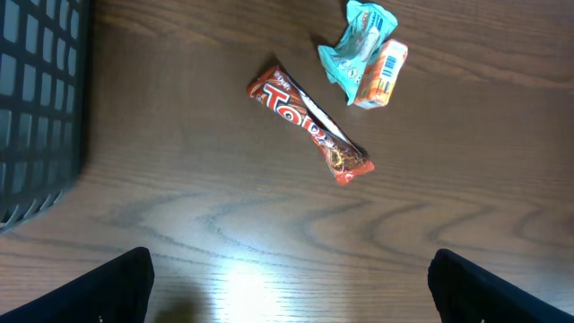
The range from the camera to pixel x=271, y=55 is 14.2 in.
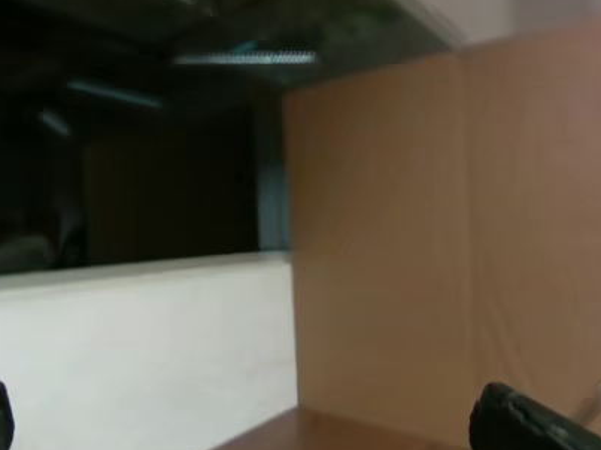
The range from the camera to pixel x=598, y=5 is 43.9 in.
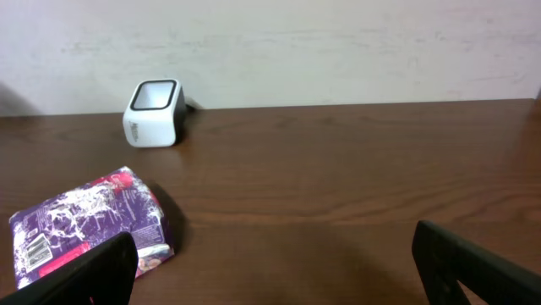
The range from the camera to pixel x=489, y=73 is 20.8 in.
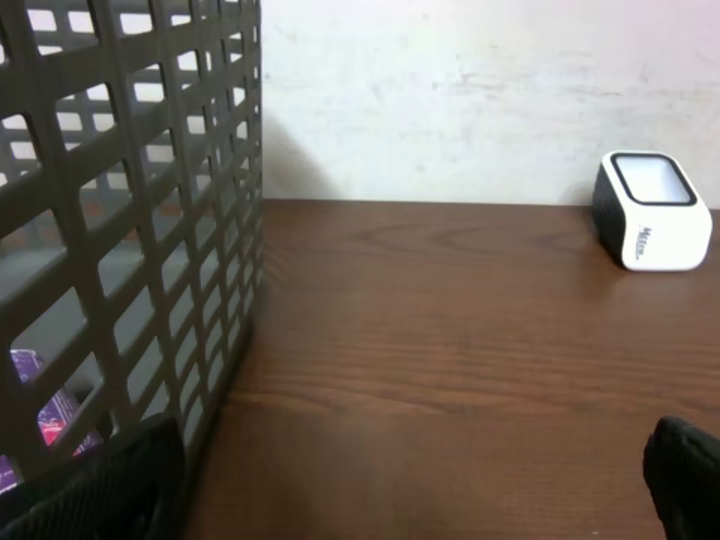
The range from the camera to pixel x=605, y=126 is 20.9 in.
